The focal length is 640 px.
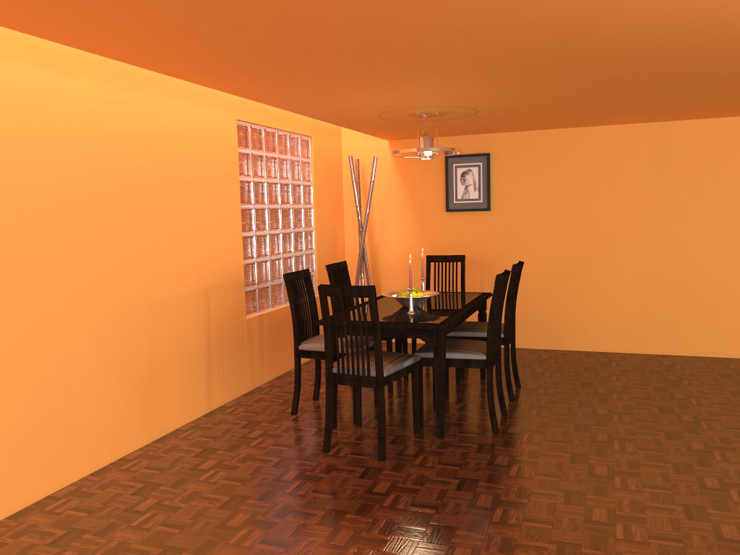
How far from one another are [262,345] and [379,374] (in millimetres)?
1569

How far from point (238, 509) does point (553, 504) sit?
1.20 meters

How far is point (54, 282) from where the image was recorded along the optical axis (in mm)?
2658

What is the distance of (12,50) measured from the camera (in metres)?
2.46

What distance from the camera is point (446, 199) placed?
5217 millimetres

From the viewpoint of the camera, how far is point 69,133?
273 centimetres

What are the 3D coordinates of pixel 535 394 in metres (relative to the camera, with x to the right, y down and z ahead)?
(1.00, 0.71, 3.86)

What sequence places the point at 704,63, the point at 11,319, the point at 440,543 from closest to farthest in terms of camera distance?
1. the point at 440,543
2. the point at 11,319
3. the point at 704,63

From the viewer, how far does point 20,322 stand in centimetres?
251

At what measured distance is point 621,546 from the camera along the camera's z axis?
2.12 m

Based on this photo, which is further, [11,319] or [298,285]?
[298,285]

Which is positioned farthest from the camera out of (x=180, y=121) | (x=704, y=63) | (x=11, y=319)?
(x=180, y=121)

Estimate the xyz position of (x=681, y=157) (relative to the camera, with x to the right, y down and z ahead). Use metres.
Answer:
(2.24, -0.86, 4.62)

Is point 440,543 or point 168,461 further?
point 168,461

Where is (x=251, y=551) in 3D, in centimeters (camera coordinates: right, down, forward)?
(-40, 92, 216)

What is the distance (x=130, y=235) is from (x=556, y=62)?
2084 millimetres

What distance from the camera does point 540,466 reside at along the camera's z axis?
2794mm

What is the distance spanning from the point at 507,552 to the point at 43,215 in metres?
2.18

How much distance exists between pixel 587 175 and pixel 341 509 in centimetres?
341

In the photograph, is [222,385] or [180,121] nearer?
[180,121]

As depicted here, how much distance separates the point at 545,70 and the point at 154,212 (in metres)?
1.99

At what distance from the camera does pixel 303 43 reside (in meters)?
2.24

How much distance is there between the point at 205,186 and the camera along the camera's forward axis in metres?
3.65
